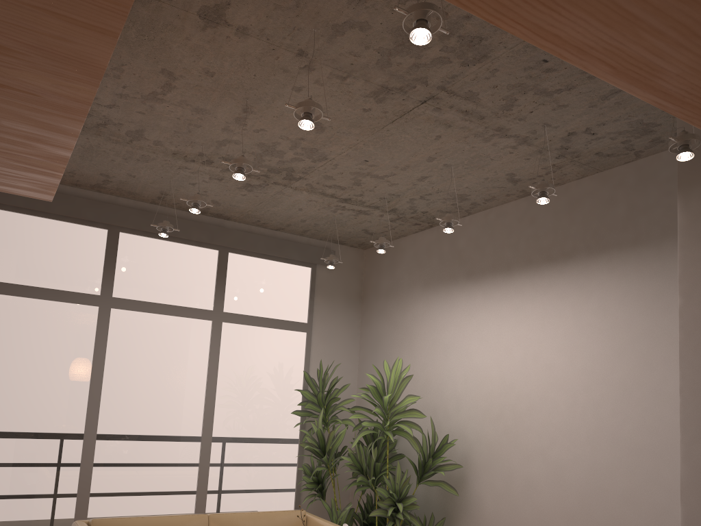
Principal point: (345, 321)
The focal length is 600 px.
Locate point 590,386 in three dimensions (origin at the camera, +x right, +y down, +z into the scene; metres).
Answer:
(1.64, 0.44, 4.05)

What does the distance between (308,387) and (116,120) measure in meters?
3.28

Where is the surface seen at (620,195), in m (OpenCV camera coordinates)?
(1.83, -0.84, 4.03)

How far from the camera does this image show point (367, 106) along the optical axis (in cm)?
346

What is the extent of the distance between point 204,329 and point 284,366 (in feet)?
2.97

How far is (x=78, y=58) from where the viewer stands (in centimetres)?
168

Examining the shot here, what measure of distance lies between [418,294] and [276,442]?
2031 millimetres

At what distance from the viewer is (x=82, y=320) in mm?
5177

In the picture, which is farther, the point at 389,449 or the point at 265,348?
the point at 265,348

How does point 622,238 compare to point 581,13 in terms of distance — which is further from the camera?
point 622,238

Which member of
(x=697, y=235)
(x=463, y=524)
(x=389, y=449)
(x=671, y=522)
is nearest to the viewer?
(x=697, y=235)

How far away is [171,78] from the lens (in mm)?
3290

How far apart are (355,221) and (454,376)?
1.72 metres

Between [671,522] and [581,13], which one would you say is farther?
[671,522]

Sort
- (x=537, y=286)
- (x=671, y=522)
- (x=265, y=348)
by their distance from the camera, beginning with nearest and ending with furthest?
(x=671, y=522) < (x=537, y=286) < (x=265, y=348)

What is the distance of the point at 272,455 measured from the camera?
5981mm

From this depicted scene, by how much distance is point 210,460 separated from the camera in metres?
5.66

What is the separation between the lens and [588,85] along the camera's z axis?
3.10 meters

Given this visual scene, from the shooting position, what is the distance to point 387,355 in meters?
6.13

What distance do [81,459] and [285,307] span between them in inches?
92.3

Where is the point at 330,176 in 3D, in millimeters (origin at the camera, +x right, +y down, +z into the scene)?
(-119, -1103, 4587)

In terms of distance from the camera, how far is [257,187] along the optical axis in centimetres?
493

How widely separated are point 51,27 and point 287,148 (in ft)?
8.67
